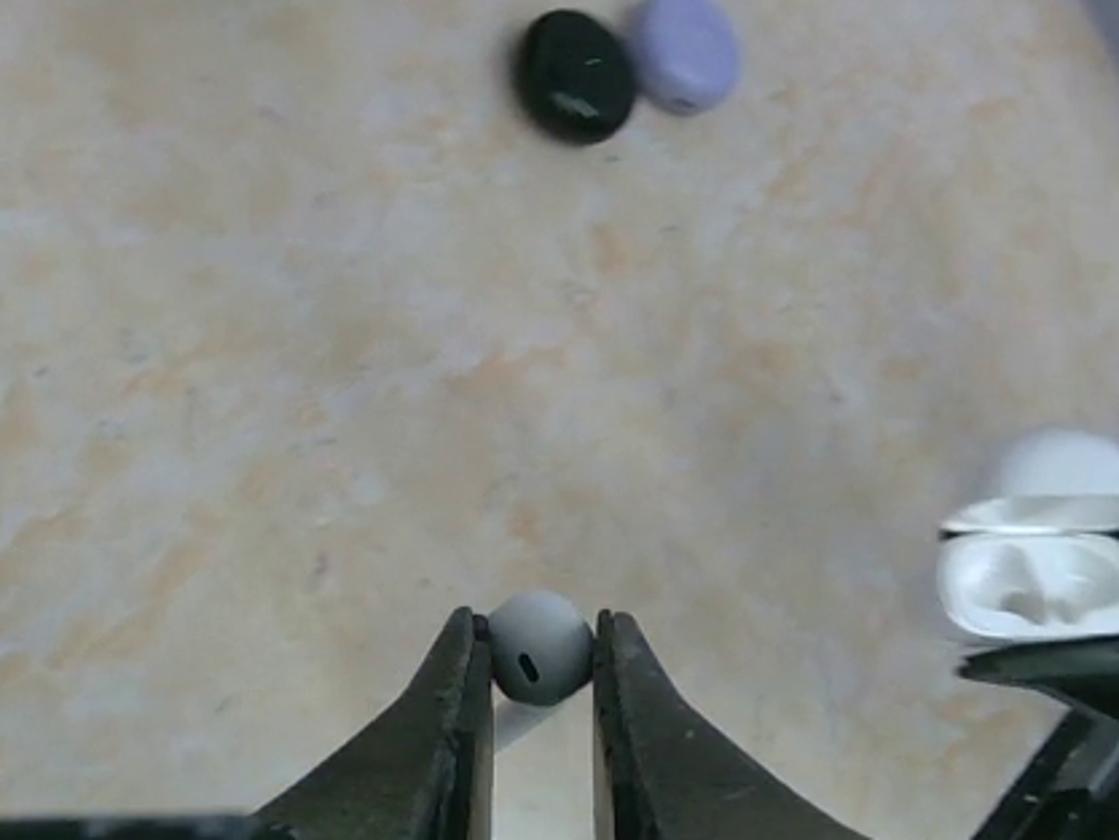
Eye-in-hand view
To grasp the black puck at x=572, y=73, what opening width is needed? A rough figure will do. 5 cm wide.
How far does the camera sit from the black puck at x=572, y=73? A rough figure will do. Looks like 37 cm.
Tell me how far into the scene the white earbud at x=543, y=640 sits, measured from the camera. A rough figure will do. 14 cm or so.
